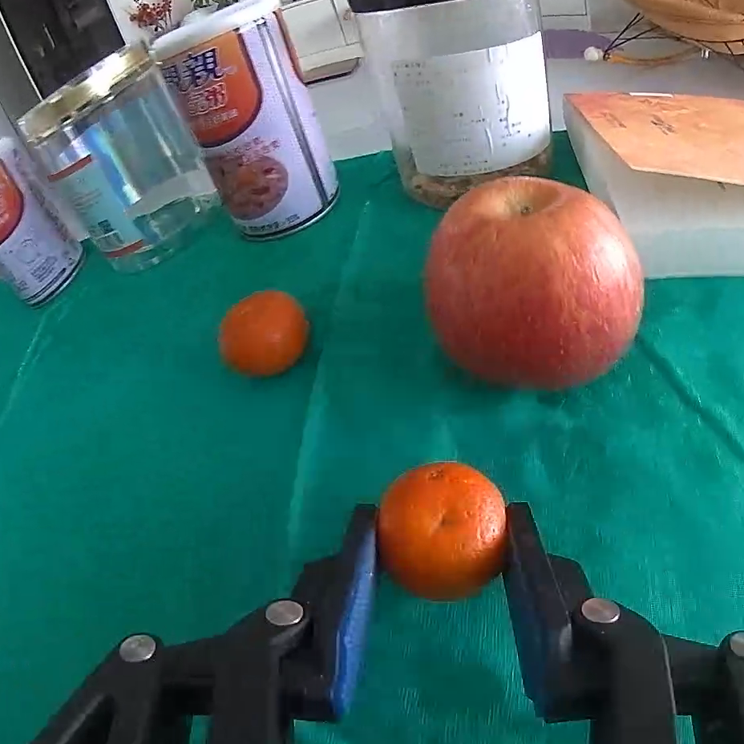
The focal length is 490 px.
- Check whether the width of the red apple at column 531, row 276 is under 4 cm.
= No.
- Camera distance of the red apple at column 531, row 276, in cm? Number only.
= 12
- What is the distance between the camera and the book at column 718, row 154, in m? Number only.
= 0.16
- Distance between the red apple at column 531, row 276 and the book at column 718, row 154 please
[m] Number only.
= 0.12
